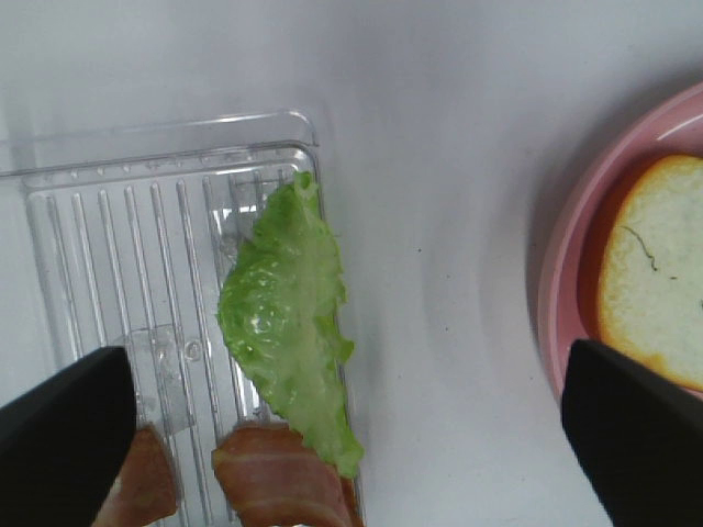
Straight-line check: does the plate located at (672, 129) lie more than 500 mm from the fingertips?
No.
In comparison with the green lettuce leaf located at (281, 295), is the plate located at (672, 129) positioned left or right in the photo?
right
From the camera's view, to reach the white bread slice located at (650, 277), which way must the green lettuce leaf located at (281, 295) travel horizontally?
right
